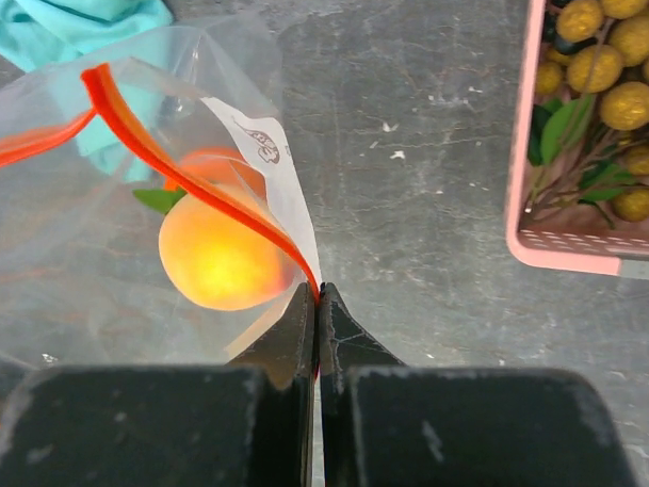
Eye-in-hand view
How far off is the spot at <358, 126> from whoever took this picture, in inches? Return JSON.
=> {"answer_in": 14.0}
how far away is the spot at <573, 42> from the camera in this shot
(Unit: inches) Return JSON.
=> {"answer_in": 9.8}
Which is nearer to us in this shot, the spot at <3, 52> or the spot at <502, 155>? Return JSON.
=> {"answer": "spot at <502, 155>"}
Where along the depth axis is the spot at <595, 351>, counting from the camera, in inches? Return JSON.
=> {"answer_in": 13.1}
